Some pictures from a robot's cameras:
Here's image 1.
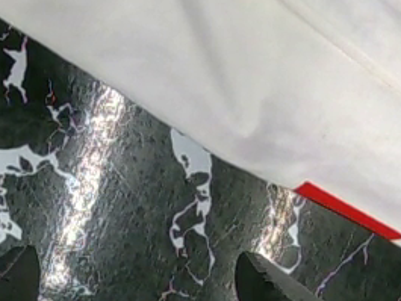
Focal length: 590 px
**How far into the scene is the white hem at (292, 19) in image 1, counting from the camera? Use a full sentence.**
Along the camera's viewing axis, the white hem at (292, 19) in image 1 is 27.3 centimeters out.

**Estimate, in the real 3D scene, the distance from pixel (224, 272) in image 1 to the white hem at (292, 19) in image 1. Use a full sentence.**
The straight-line distance between pixel (224, 272) in image 1 and the white hem at (292, 19) in image 1 is 12.5 centimeters.

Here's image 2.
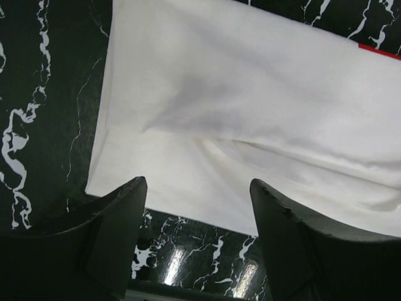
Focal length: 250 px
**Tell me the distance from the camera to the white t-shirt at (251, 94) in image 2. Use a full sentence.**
The camera is separated from the white t-shirt at (251, 94) in image 2 by 24.1 centimeters.

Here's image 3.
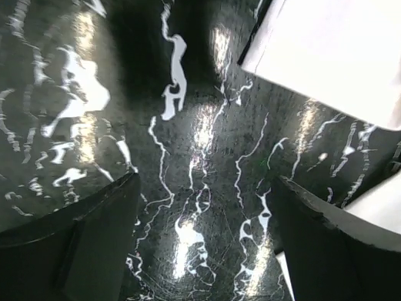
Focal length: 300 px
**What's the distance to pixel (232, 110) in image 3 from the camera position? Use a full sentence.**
From where the picture was taken, pixel (232, 110) in image 3 is about 19.7 centimeters away.

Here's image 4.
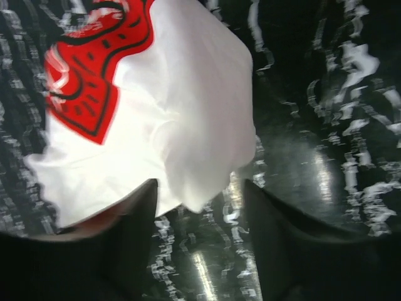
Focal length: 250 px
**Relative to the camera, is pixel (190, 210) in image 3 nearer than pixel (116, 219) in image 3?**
No.

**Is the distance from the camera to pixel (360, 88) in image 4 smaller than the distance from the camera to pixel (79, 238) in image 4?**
No.

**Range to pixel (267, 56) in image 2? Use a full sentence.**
Pixel (267, 56) in image 2 sits 23.2 centimeters from the camera.

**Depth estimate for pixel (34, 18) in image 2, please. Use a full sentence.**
The scene depth at pixel (34, 18) in image 2 is 20.9 centimeters.

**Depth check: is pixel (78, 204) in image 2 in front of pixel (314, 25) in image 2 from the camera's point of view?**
No.

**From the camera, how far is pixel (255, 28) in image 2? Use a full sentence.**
From the lens, pixel (255, 28) in image 2 is about 22.3 centimeters away.

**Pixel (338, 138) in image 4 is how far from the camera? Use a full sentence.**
Pixel (338, 138) in image 4 lies at roughly 26.9 centimeters from the camera.

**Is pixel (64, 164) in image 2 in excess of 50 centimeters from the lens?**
No.

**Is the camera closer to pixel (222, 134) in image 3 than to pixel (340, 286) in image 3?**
No.

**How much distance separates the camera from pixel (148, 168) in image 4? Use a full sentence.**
The camera sees pixel (148, 168) in image 4 at a depth of 36.3 centimeters.

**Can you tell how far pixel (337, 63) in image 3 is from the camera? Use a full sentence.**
Pixel (337, 63) in image 3 appears at a camera distance of 19.0 centimeters.

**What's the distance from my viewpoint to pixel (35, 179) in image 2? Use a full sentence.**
Pixel (35, 179) in image 2 appears at a camera distance of 25.5 centimeters.

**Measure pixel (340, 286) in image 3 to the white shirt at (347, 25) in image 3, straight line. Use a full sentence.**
Measured point to point, pixel (340, 286) in image 3 and the white shirt at (347, 25) in image 3 are 16.1 centimeters apart.

